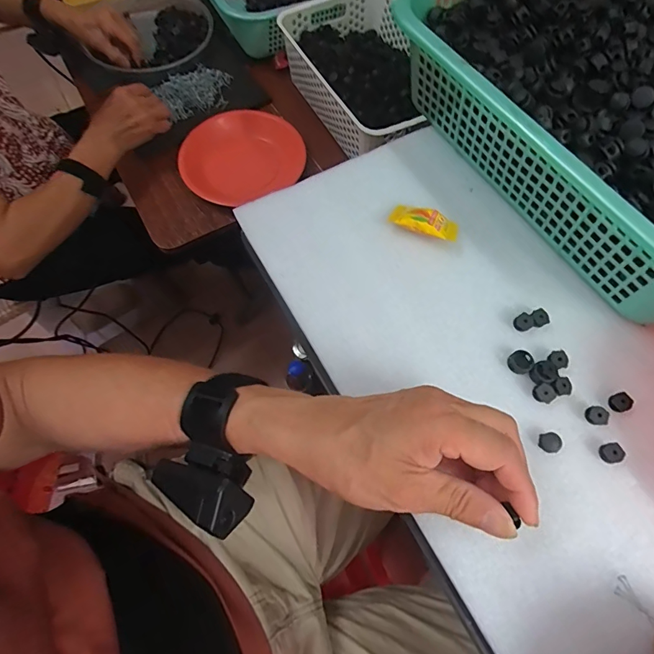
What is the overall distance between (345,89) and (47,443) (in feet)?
1.922

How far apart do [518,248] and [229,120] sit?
1.766ft

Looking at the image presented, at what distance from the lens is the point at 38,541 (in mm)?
281

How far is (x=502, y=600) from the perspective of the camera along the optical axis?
0.889 ft

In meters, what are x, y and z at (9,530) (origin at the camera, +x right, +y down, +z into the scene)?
(-0.195, 0.123, 0.274)

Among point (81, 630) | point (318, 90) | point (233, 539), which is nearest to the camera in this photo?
point (81, 630)

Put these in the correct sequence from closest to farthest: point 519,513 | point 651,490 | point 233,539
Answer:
point 519,513 < point 651,490 < point 233,539

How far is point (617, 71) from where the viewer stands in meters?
0.341

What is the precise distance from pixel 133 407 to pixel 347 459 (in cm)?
16.1

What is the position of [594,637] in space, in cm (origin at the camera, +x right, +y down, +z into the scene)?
(15.7, 18.1, 25.9)

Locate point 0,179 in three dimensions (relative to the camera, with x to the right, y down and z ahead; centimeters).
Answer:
(-50.0, -22.8, 64.3)

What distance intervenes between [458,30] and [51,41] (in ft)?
2.423

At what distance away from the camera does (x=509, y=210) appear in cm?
38.2

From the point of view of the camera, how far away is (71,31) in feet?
2.310

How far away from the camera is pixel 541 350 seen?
329 millimetres

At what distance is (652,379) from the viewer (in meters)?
0.320

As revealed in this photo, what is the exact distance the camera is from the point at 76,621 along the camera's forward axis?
0.265 meters

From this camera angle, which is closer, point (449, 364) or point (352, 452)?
point (352, 452)

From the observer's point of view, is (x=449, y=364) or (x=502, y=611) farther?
(x=449, y=364)

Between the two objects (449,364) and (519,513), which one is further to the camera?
(449,364)

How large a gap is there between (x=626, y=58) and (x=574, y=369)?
0.276m

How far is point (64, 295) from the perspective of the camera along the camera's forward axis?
83.1 centimetres

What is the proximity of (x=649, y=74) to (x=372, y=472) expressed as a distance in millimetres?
395
